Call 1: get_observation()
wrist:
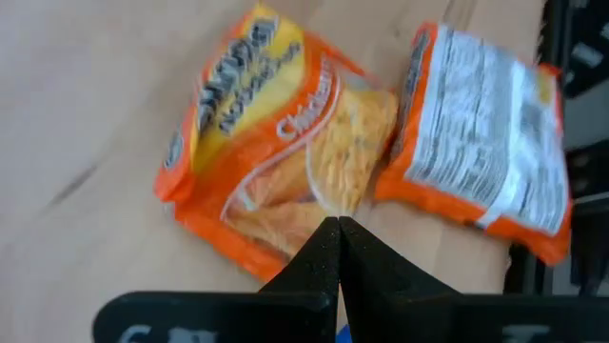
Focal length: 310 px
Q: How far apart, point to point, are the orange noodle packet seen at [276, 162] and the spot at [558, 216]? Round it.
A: 7 inches
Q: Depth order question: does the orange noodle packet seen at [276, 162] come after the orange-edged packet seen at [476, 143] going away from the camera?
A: No
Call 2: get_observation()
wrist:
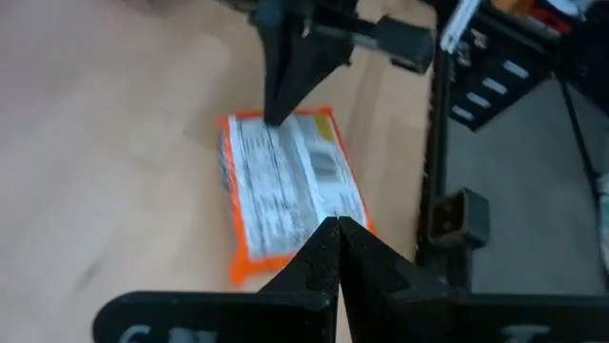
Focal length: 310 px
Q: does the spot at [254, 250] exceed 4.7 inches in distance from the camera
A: Yes
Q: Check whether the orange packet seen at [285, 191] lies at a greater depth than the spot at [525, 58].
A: No
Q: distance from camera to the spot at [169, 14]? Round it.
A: 13 inches
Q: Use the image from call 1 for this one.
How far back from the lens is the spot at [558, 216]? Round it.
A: 7 inches
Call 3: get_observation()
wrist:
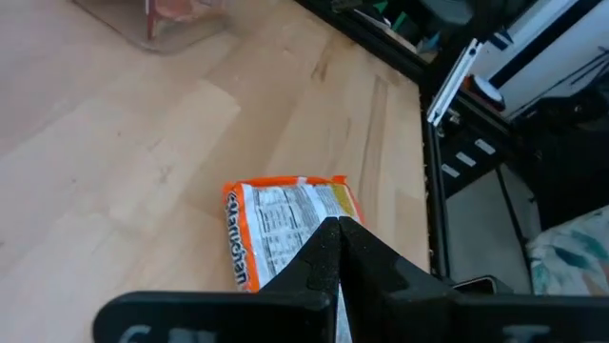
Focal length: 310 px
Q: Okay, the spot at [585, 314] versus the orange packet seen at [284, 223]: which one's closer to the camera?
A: The spot at [585, 314]
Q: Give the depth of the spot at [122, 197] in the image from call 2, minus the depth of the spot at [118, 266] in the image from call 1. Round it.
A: 4 inches
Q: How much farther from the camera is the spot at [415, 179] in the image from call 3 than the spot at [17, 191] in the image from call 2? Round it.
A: 7 inches
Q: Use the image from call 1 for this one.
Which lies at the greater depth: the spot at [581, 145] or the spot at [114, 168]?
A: The spot at [581, 145]
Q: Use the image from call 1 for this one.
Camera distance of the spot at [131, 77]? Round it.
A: 7 inches
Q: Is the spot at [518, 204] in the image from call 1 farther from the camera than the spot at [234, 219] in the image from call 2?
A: No
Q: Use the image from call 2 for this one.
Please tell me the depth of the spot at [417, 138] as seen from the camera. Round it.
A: 15 inches
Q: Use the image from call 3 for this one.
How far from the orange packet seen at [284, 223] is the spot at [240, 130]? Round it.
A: 4 inches
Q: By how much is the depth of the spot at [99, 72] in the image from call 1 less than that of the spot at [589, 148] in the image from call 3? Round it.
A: 91 inches
